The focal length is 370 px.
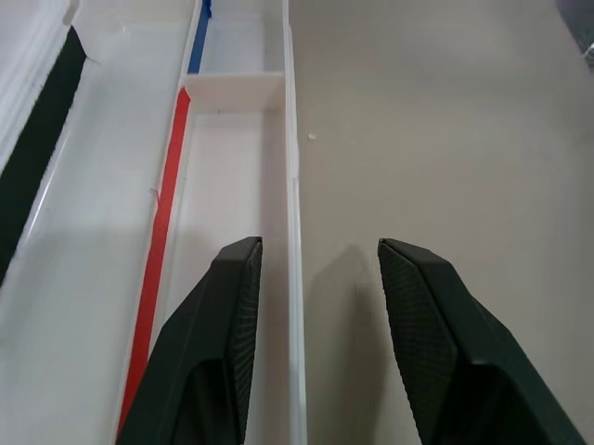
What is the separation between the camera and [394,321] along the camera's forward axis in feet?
0.30

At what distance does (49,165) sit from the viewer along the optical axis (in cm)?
12.3

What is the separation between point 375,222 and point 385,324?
3.3cm

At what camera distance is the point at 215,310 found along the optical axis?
6.7 centimetres

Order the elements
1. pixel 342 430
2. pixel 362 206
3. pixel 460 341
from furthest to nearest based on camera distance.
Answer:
pixel 362 206 → pixel 342 430 → pixel 460 341

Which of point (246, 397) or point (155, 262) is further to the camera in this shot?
point (155, 262)

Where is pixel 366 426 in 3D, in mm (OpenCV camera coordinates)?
(17, 50, 88)

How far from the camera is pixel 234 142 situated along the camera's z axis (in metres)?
0.14

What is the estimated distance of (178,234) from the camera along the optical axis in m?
0.12

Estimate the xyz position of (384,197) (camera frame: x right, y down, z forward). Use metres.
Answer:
(0.029, -0.009, 0.122)

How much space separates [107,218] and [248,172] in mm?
49

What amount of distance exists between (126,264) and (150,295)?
0.02 metres

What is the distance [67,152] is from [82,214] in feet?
0.09

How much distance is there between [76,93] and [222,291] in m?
0.11

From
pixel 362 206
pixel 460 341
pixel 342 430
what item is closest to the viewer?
pixel 460 341

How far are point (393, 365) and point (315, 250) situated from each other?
0.127 ft

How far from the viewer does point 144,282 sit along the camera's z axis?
0.10m

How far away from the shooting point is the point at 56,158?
0.12m

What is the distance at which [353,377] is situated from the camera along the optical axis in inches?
3.70

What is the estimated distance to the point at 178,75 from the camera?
0.446 feet

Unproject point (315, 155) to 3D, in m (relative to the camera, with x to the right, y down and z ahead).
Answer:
(0.006, -0.024, 0.127)

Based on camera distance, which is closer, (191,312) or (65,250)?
(191,312)

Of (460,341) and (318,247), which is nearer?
(460,341)
